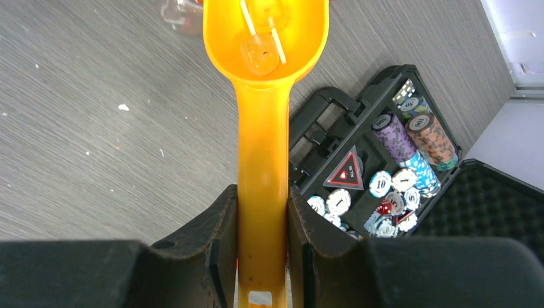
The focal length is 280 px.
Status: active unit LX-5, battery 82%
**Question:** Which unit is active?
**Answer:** LX-5

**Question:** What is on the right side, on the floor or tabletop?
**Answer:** An open black case with poker chips

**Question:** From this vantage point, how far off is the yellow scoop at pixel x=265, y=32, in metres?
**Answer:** 0.133 m

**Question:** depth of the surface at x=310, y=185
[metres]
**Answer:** 0.362 m

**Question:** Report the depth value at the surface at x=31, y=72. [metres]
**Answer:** 0.269 m

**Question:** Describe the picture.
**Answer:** A black gripper holds a yellow scoop-like utensil above a greyish wood-look surface, beside an open black case of poker chips.

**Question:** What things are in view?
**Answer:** Yellow utensil, black gripper, open case, poker chips, wood-look surface

